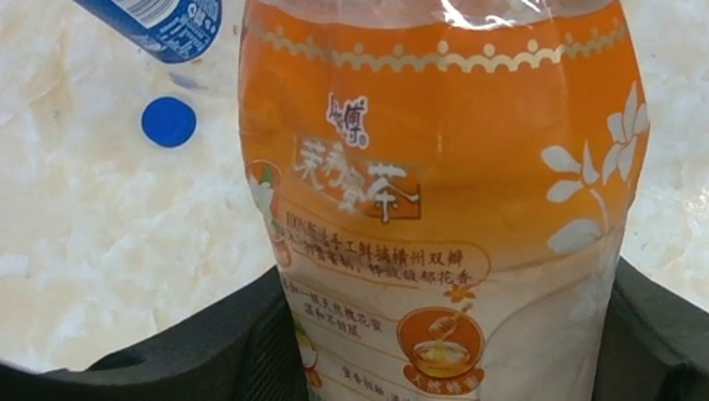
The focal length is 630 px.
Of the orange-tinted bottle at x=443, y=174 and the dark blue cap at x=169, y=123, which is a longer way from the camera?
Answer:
The dark blue cap lies farther out.
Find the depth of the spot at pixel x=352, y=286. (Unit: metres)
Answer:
I'd estimate 0.086 m.
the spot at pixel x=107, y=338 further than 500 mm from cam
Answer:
No.
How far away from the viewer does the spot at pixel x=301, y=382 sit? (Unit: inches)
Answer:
The depth is 4.3 in.
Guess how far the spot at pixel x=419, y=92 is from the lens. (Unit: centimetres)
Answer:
Roughly 7.1 cm.
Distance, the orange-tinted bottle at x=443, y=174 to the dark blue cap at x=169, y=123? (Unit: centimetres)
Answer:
Straight line: 35.6 cm.
